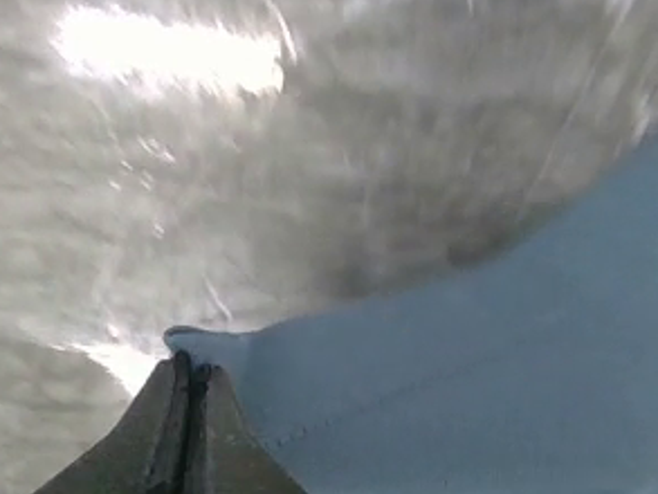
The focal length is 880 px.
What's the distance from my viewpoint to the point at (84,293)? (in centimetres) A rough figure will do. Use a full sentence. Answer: The estimated depth of the point at (84,293) from the camera is 23 centimetres.
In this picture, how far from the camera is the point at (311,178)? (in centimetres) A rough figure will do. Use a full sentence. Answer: The distance from the camera to the point at (311,178) is 22 centimetres.
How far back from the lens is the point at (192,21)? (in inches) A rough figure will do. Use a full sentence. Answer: Measured from the camera, the point at (192,21) is 9 inches away.
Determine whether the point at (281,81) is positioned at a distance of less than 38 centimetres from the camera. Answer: Yes.
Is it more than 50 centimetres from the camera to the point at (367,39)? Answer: No.
